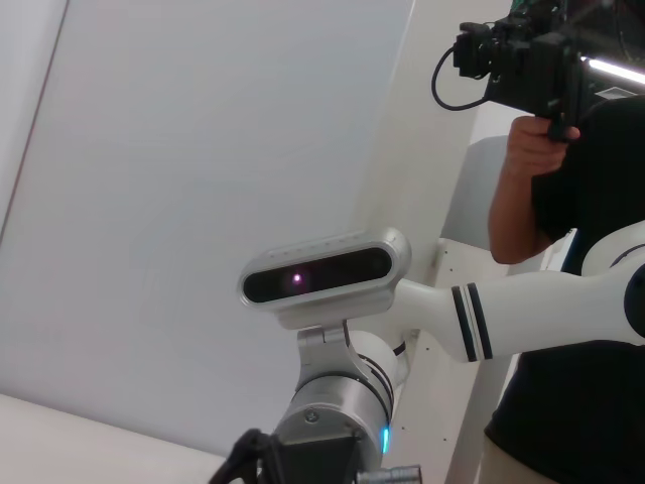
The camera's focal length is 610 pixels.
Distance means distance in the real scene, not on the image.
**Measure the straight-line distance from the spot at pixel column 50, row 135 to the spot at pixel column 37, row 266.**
About 14.7cm apart.

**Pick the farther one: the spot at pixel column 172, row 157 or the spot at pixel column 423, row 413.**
The spot at pixel column 423, row 413 is the farther one.

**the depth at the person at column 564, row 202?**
81.8cm from the camera.

